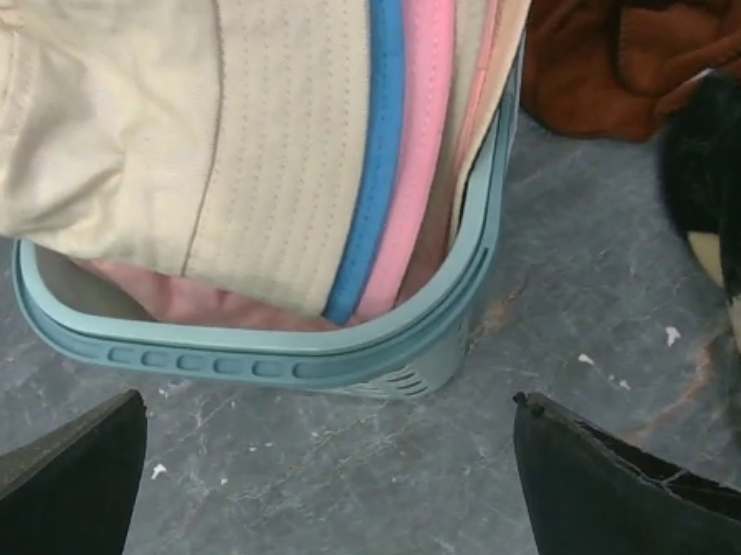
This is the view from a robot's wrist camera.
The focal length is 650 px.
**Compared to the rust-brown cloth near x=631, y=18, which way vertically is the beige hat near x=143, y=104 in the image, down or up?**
Down

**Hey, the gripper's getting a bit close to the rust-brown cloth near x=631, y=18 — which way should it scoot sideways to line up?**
Right

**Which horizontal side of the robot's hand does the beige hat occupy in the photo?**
Left

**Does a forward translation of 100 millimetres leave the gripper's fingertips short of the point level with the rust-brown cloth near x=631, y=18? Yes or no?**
Yes

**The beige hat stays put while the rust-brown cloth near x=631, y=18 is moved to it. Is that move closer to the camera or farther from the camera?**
Closer

